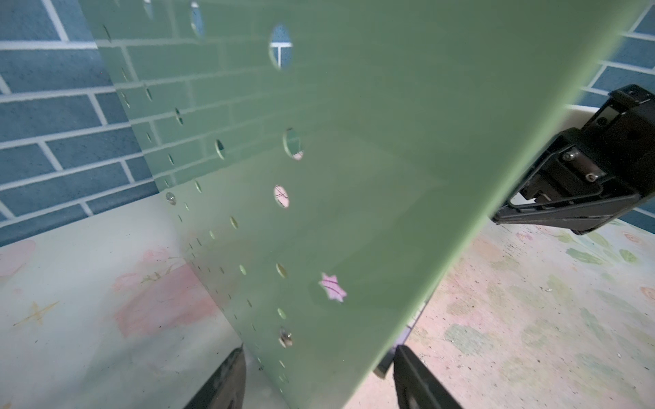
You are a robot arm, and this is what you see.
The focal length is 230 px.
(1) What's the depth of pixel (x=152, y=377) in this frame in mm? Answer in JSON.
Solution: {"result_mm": 194}
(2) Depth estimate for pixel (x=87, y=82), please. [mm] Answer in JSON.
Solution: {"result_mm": 262}
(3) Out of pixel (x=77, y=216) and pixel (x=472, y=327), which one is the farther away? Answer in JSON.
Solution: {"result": "pixel (x=77, y=216)"}
